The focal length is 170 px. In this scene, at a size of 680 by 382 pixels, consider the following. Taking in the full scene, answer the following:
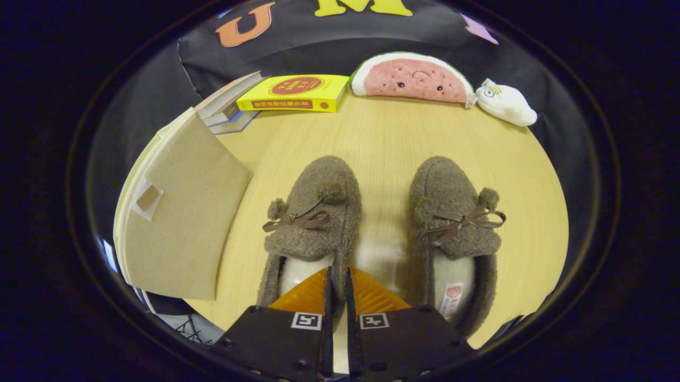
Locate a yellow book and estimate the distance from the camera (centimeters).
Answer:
[295, 93], 31.5 centimeters

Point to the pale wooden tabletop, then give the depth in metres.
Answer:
[382, 138], 0.276 metres

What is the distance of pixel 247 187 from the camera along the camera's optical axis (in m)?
0.255

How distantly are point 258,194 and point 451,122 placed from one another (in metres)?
0.413

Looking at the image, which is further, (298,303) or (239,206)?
(239,206)

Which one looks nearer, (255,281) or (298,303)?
(298,303)

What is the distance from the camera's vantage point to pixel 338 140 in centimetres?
28.5

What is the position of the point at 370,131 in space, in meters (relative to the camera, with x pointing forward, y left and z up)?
(0.289, -0.046, 0.129)

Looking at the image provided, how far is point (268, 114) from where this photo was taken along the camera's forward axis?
37.7 centimetres

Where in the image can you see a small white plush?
[507, 105]

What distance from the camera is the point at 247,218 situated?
0.728 ft

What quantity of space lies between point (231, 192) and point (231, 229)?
65 millimetres

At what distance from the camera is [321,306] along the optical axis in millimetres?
78

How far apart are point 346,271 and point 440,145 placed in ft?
0.891

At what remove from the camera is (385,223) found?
19.6 centimetres

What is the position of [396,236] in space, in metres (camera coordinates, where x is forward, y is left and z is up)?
(0.186, -0.059, -0.057)

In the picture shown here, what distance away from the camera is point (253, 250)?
0.195 metres

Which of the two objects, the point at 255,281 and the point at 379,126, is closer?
the point at 255,281

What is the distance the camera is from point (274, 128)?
0.337 m

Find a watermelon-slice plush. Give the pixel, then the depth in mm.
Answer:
(411, 78), 269 mm

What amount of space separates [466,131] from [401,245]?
31.0 centimetres
